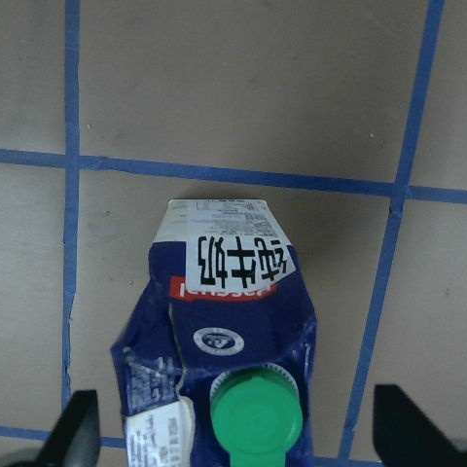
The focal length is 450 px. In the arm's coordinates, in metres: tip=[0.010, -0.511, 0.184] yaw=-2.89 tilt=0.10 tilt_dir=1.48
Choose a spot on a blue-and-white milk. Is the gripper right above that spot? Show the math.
Blue-and-white milk: pixel (227, 282)
Going straight down, the gripper lands at: (232, 396)
Error right in the picture ≈ 0.000 m
Error up in the picture ≈ 0.027 m
Picture right, in the arm's axes = (cos(yaw), sin(yaw)) = (cos(-2.89), sin(-2.89)) = (-0.969, -0.249)
Picture up, in the arm's axes = (-sin(yaw), cos(yaw)) = (0.249, -0.969)
Move = error right * picture right + error up * picture up = 0.000 * (-0.969, -0.249) + 0.027 * (0.249, -0.969) = (0.007, -0.026) m
Target = tip + move = (0.010, -0.511) + (0.007, -0.026) = (0.017, -0.537) m
Distance to move = sqrt(0.007^2 + (-0.026)^2) = 0.027 m
Lined up (within 0.02 m)? 0.027 >= 0.02, so no
